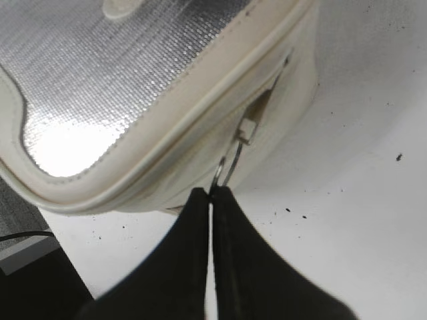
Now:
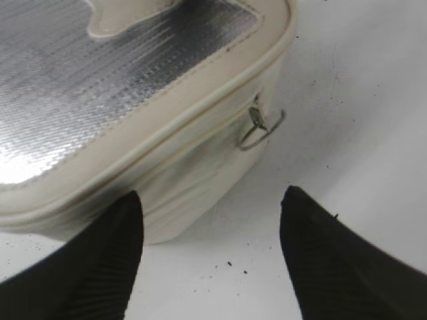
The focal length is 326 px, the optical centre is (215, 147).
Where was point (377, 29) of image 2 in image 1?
out of view
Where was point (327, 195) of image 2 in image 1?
[388, 134]
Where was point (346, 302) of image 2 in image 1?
on the gripper
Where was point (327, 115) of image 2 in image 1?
[386, 44]
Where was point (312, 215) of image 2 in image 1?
on the gripper
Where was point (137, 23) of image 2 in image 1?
out of view
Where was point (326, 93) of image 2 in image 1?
[384, 17]
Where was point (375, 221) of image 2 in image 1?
out of view
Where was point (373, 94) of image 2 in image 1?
out of view
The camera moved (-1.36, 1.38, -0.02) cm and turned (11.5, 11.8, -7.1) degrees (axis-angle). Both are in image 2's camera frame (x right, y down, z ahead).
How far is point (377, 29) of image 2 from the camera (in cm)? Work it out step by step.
Match in image 1: out of view, so can't triangulate
Depth by eye ~ 25.0 cm
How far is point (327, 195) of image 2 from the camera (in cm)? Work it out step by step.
Match in image 1: (388, 134)
Lens distortion: small
With the camera's turn undone = (388, 134) rotated by (-11.5, -11.8, 7.1) degrees = (308, 215)
Shift in y = 215 - 195 = 20 px
Pixels from centre = 215 - 147 = 68 px
Depth = (focal length * move down - pixels from centre * move ahead) / shift = (326 * 1.38 - 68 * (-0.02)) / 20 = (449.88 - (-1.36)) / 20 = 451.24 / 20 = 22.6 cm
